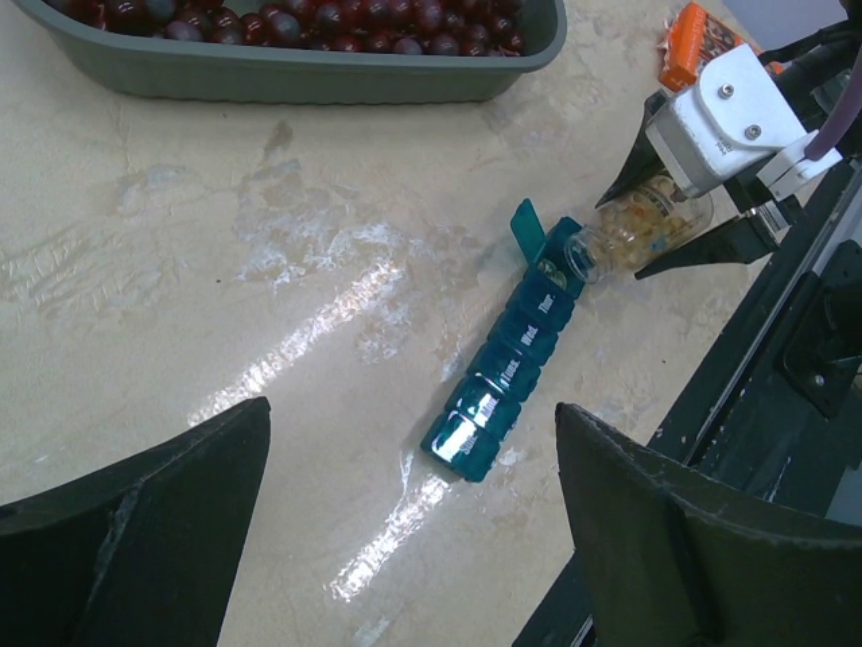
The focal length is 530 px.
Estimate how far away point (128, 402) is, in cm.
27.1
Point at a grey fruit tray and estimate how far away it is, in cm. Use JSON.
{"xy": [132, 66], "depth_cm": 27.9}
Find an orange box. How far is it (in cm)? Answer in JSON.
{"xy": [698, 37], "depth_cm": 50.8}
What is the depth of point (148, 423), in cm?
27.1
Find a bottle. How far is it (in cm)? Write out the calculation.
Location: (653, 221)
Endpoints: (619, 199), (655, 258)
Size in pixels = sqrt((655 - 619)^2 + (258 - 199)^2) = 69 px
True size ≈ 4.5 cm
Depth = focal length * true size / size in pixels = 530 * 4.5 / 69 = 34.6 cm
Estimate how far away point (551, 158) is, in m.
0.426
